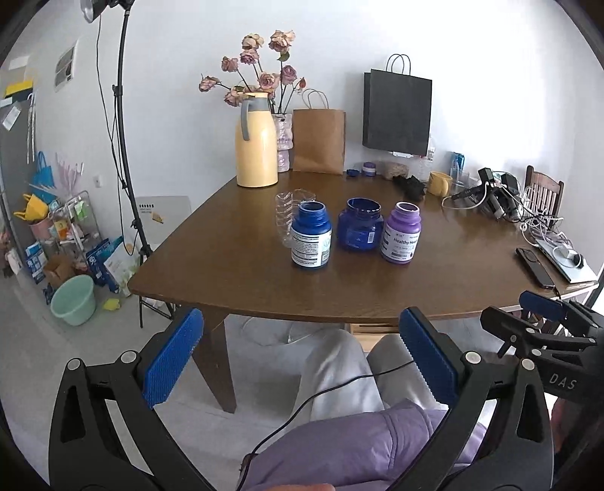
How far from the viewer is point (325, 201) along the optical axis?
2.066 ft

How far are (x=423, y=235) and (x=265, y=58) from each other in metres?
0.88

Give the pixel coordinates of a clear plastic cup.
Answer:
(286,213)

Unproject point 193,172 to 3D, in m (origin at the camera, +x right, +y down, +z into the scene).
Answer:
(-0.511, -0.332, 1.016)

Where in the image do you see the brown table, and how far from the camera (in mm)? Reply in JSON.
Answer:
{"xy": [227, 264], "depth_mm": 371}

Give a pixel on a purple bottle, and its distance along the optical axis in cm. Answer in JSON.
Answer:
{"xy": [401, 234], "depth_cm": 35.3}

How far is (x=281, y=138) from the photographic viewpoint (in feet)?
2.64

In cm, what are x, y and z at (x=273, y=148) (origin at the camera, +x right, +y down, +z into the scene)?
(-8.2, -29.2, 69.3)

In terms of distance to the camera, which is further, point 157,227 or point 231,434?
point 157,227

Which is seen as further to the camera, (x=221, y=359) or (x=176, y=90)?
(x=176, y=90)

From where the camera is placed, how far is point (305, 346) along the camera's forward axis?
3.309ft

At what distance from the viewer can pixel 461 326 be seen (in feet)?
3.32

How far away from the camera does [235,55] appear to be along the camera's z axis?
0.72 metres

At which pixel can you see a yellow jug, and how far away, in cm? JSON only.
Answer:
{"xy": [256, 147], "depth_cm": 65.0}

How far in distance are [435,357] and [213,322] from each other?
1.401ft

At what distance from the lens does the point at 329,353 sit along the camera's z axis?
0.43 m

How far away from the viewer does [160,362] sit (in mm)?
64

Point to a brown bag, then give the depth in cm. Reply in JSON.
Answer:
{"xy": [319, 142], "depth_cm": 84.6}

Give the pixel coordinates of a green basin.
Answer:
(74, 300)

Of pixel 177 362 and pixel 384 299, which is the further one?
pixel 384 299

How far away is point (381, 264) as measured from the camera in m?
0.38

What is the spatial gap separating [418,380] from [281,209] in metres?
0.40

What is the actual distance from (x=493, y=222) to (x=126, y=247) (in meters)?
1.89
